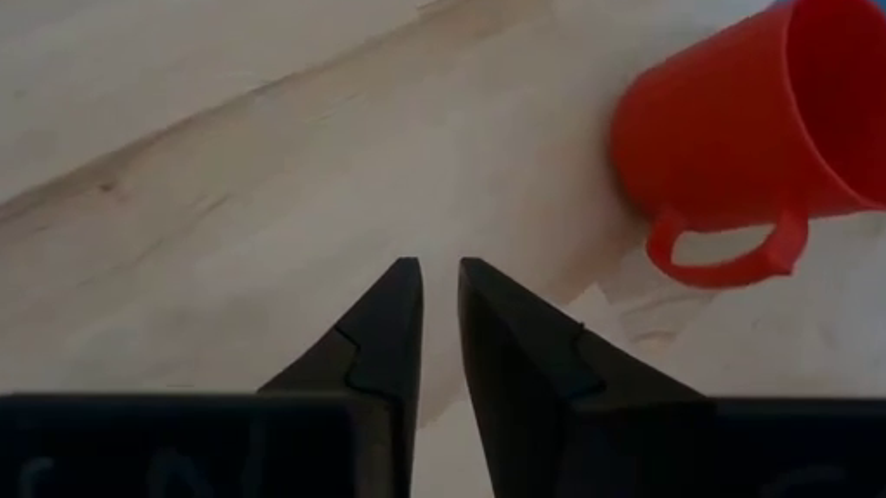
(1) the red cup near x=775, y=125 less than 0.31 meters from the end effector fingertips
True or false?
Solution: True
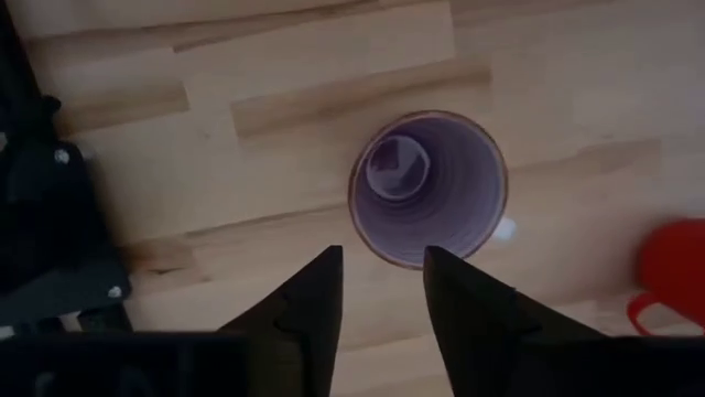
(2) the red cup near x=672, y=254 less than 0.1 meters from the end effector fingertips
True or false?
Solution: False
